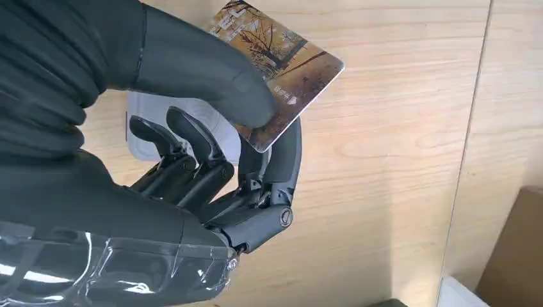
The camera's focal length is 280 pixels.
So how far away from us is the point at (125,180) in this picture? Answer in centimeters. 24.5 cm or so.
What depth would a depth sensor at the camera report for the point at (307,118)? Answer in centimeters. 27.2 cm, roughly.
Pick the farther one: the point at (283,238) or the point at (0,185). That's the point at (283,238).
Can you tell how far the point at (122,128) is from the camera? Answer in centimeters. Estimated at 23.0 cm.
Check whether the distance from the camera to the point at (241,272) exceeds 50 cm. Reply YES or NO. NO
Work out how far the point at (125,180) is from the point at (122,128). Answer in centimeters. Just about 4.8 cm.
